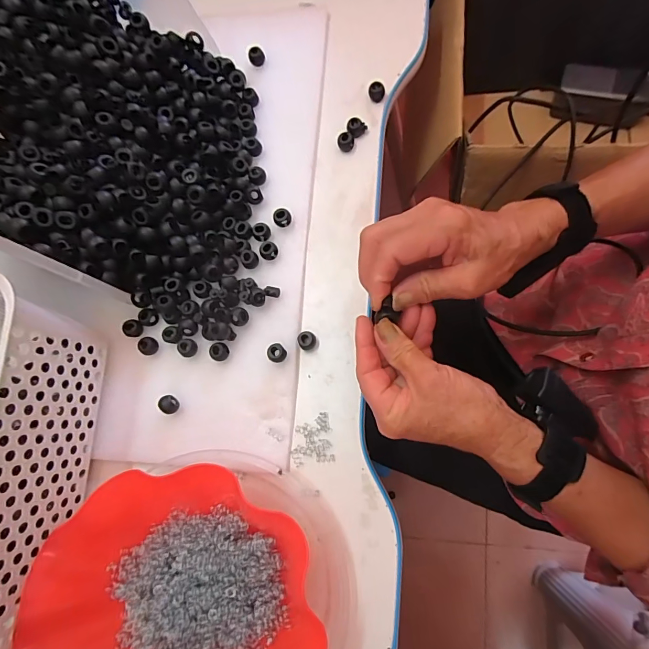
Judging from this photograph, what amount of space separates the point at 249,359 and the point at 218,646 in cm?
24.1

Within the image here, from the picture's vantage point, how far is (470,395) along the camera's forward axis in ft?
0.820

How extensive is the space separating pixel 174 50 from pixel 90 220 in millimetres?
206

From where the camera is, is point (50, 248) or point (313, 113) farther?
point (313, 113)

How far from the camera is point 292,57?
19.12 inches

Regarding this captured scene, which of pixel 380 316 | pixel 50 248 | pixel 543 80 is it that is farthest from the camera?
pixel 543 80

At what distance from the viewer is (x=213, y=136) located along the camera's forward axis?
0.428m

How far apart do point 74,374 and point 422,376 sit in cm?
30.3

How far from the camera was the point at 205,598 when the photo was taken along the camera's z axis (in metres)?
0.299

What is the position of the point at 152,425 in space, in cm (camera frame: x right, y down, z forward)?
(-15.7, 9.8, 37.0)

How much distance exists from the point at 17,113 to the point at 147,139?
115 mm

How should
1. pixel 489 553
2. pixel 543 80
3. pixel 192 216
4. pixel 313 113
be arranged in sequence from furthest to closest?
pixel 489 553 → pixel 543 80 → pixel 313 113 → pixel 192 216

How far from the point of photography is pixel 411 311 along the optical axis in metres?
0.294

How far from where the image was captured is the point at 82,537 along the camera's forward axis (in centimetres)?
31.4

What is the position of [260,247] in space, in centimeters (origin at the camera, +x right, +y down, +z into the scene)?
(-5.8, -7.2, 39.9)

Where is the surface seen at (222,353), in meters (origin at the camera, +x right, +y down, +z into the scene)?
(-0.093, 0.031, 0.379)

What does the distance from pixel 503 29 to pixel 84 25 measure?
53.8 centimetres

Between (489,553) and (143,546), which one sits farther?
(489,553)

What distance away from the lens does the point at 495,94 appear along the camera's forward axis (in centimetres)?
65.6

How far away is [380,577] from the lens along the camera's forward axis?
0.990ft

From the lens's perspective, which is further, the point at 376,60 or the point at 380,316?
the point at 376,60

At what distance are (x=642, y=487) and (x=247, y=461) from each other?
0.323 m

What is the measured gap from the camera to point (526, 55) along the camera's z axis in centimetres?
60.7
